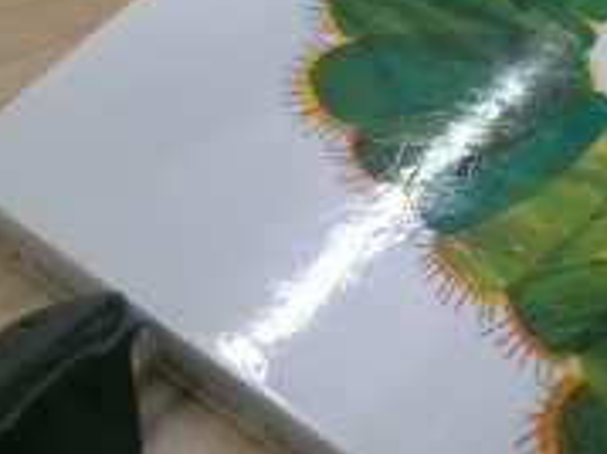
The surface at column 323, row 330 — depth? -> 84 mm.
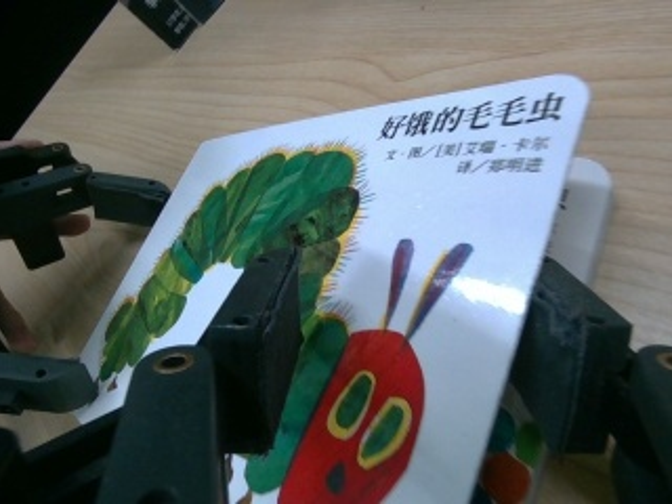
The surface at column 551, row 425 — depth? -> 74 mm.
